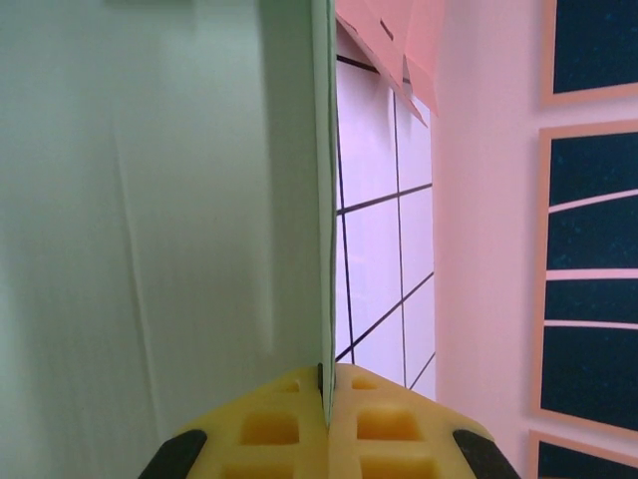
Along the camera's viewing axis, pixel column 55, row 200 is 13 cm out.
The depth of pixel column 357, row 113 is 28 cm.
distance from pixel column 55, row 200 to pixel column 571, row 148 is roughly 44 cm
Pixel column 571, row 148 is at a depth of 39 cm.
